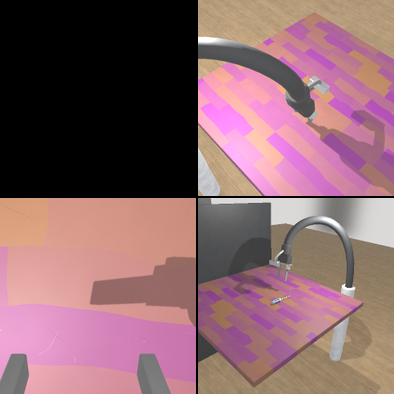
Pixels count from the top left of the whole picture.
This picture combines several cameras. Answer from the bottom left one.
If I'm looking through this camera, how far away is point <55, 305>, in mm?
Close to 183 millimetres.
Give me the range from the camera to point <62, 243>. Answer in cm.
Point <62, 243> sits about 17.6 centimetres away.
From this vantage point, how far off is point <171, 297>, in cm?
Its depth is about 18.0 centimetres.
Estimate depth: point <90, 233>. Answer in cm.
Approximately 17.4 centimetres.
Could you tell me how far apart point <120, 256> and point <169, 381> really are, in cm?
I'd say 10.6 centimetres.
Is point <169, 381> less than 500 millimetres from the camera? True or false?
True
